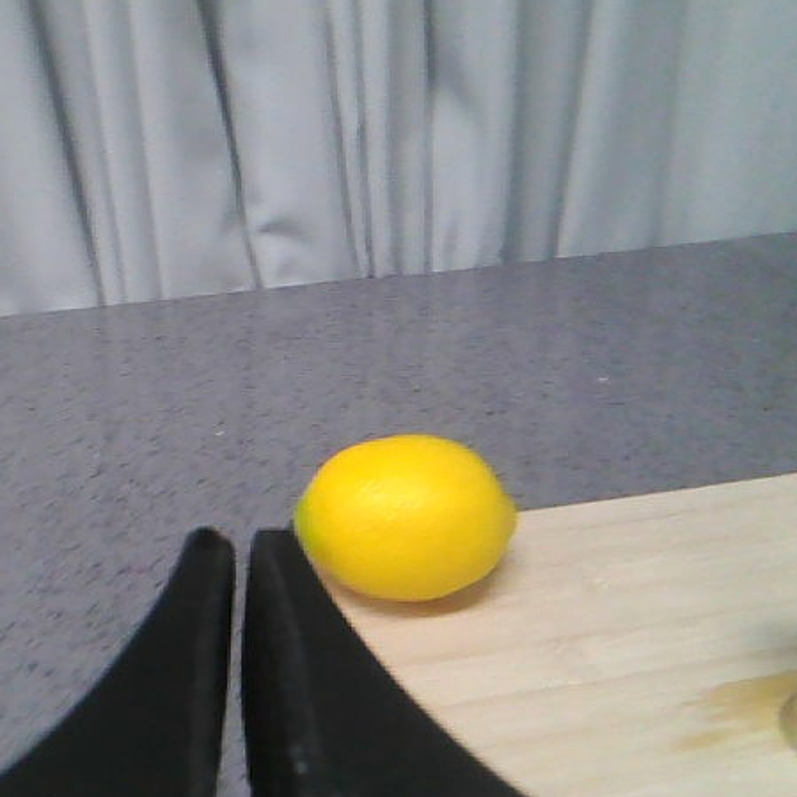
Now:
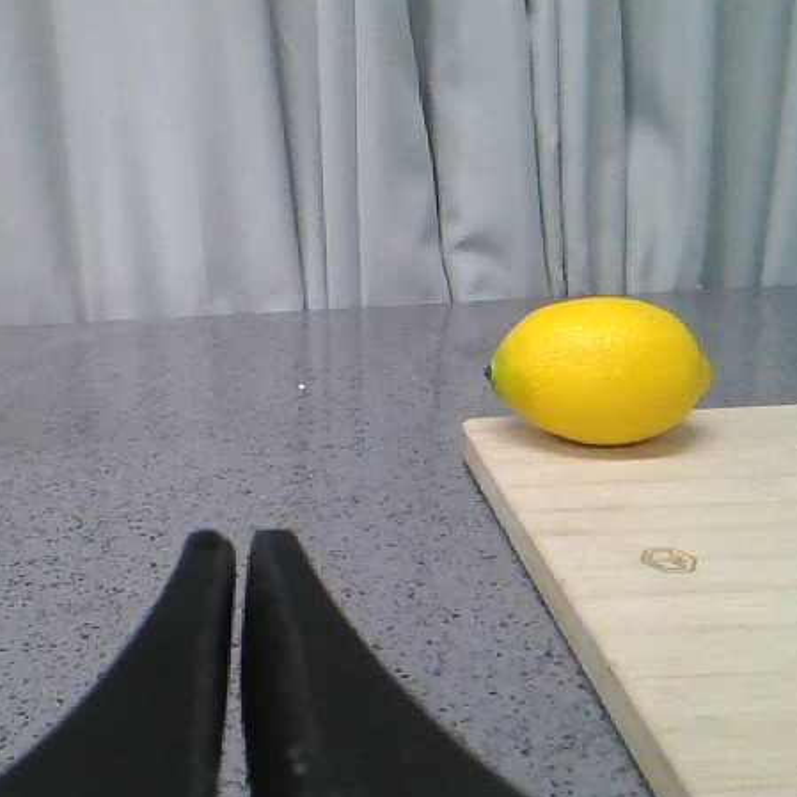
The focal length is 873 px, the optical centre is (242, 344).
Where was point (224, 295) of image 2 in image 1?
[6, 293]
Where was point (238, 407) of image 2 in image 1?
[23, 497]
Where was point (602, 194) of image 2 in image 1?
[405, 173]
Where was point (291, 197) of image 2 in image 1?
[76, 184]
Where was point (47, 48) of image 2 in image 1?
out of view
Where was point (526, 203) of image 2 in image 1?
[330, 188]
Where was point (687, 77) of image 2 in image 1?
[491, 53]
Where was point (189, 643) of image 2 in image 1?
on the gripper
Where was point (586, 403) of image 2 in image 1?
[389, 572]
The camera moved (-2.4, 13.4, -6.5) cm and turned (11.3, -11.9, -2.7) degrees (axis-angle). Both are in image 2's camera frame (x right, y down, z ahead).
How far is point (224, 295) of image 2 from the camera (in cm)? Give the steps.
Match in image 1: (6, 293)
Lens distortion: small
Corrected for the turn = (6, 293) rotated by (-11.3, 11.9, 2.7) degrees = (191, 459)
Shift in y = 459 − 295 = 164 px
Pixels from centre = 459 − 344 = 115 px
Depth = (focal length × move down − pixels from centre × move ahead) / shift = (873 × 13.4 − 115 × (-6.5)) / 164 = (11698.2 − (-747.5)) / 164 = 12445.7 / 164 = 75.9 cm
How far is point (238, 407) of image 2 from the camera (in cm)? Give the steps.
Match in image 1: (23, 497)
Lens distortion: small
Corrected for the turn = (23, 497) rotated by (-11.3, 11.9, 2.7) degrees = (191, 669)
Shift in y = 669 − 407 = 262 px
Pixels from centre = 669 − 344 = 325 px
Depth = (focal length × move down − pixels from centre × move ahead) / shift = (873 × 13.4 − 325 × (-6.5)) / 262 = (11698.2 − (-2112.5)) / 262 = 13810.7 / 262 = 52.7 cm
